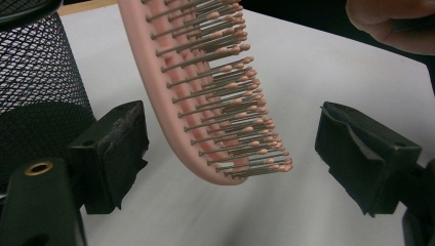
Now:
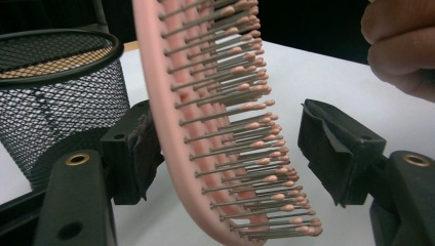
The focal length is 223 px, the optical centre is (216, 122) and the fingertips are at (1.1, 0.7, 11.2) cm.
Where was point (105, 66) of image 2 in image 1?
[42, 15]
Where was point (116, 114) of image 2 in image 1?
[67, 87]
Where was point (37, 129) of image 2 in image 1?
out of view
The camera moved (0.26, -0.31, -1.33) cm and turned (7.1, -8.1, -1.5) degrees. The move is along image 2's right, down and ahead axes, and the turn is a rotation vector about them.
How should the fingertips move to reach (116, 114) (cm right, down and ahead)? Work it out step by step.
Match in image 1: (67, 87)
Lens distortion: small
With the camera's turn undone = (67, 87) rotated by (-7.1, 8.1, 1.5) degrees = (111, 113)
Parallax in x = 111 - 116 = -5 px, too small to triangulate
Depth by eye ≈ 14.7 cm
Right of the camera = (x - centre x) * depth / focal length = (116 - 216) * 14.7 / 223 = -6.6 cm
Down from the camera = (y - centre y) * depth / focal length = (114 - 122) * 14.7 / 223 = -0.5 cm
From the fingertips = (right, down, depth) - fingertips = (-6.6, -0.5, 14.7) - (1.1, 0.7, 11.2) = (-7.7, -1.2, 3.5) cm
Would closing now pinch that exact spot? no
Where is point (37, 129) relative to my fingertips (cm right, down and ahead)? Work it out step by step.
Match in image 1: out of view, so can't triangulate
Depth by eye ≈ 12.0 cm
Right of the camera ≈ -9.8 cm
Down from the camera ≈ 0.4 cm
From the fingertips = (right, down, depth) - fingertips = (-9.8, 0.4, 12.0) - (1.1, 0.7, 11.2) = (-10.9, -0.3, 0.8) cm
Would closing now pinch that exact spot? no
